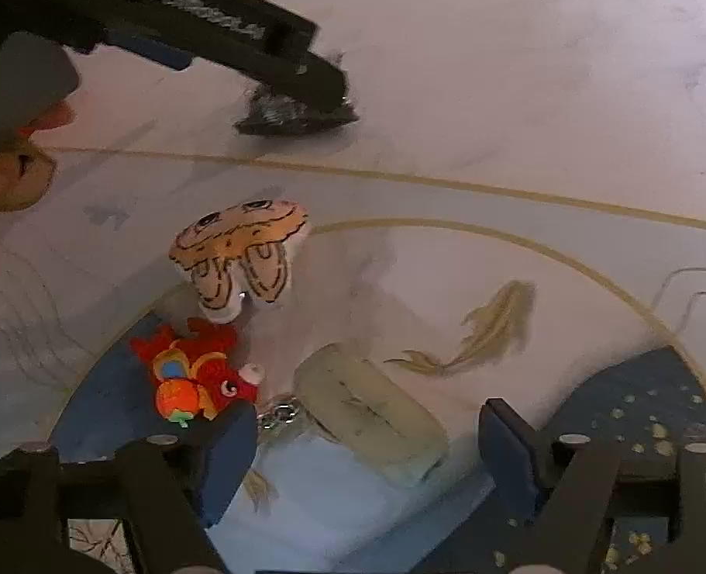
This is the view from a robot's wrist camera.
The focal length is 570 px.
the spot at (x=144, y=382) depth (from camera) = 8 inches
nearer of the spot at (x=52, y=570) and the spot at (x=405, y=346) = The spot at (x=52, y=570)
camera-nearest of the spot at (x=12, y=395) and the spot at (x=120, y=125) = The spot at (x=12, y=395)
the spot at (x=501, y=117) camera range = 10 inches
